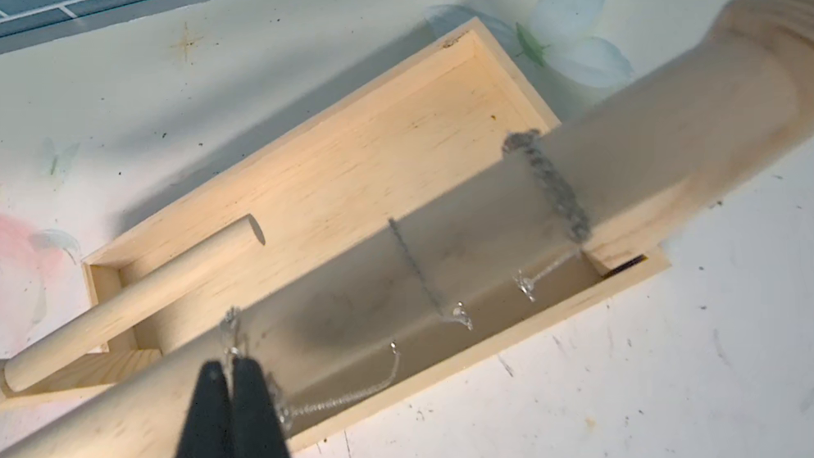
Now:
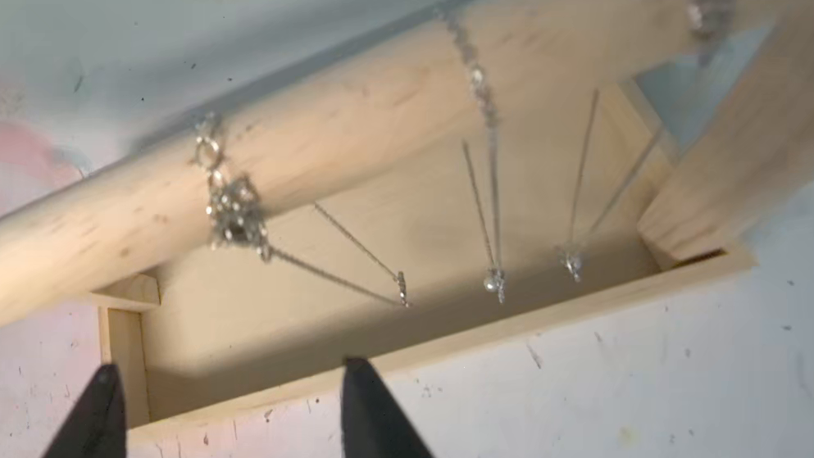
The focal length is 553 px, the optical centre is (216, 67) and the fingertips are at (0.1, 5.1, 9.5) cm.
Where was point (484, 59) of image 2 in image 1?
[431, 271]
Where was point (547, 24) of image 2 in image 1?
[470, 243]
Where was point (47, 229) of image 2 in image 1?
[112, 433]
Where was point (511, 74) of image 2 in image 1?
[453, 280]
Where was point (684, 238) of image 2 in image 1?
[613, 254]
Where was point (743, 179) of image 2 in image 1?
[650, 219]
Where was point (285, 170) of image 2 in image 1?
[299, 367]
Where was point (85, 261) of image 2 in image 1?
[148, 456]
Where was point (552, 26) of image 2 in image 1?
[474, 244]
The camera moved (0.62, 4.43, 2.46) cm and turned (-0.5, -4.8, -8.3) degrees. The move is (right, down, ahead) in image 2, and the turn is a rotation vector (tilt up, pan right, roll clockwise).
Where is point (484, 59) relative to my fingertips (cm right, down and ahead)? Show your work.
Match in image 1: (431, 271)
Lens distortion: small
Corrected for the turn = (431, 271) rotated by (0.5, 4.8, 8.3) degrees = (452, 306)
Parallax in y = 306 - 59 = 247 px
Pixels from centre = 306 - 67 = 239 px
Depth = (focal length * move down - pixels from centre * move ahead) / parallax = (553 * 4.43 - 239 * 2.46) / 247 = (2449.79 - 587.94) / 247 = 1861.85 / 247 = 7.5 cm
Right of the camera = (x - centre x) * depth / focal length = (484 - 216) * 7.5 / 553 = 3.6 cm
Down from the camera = (y - centre y) * depth / focal length = (59 - 67) * 7.5 / 553 = -0.1 cm
Offset = (right, down, depth) - fingertips = (3.6, -0.1, 7.5) - (0.1, 5.1, 9.5) = (3.5, -5.2, -2.0) cm
Would the fingertips close on that exact spot? no
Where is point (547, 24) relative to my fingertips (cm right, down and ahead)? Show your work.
Match in image 1: (470, 243)
Lens distortion: small
Corrected for the turn = (470, 243) rotated by (0.5, 4.8, 8.3) degrees = (498, 284)
Parallax in y = 284 - 24 = 260 px
Pixels from centre = 284 - 67 = 217 px
Depth = (focal length * move down - pixels from centre * move ahead) / parallax = (553 * 4.43 - 217 * 2.46) / 260 = (2449.79 - 533.82) / 260 = 1915.97 / 260 = 7.4 cm
Right of the camera = (x - centre x) * depth / focal length = (547 - 216) * 7.4 / 553 = 4.4 cm
Down from the camera = (y - centre y) * depth / focal length = (24 - 67) * 7.4 / 553 = -0.6 cm
Offset = (right, down, depth) - fingertips = (4.4, -0.6, 7.4) - (0.1, 5.1, 9.5) = (4.3, -5.7, -2.1) cm
Would the fingertips close on that exact spot? no
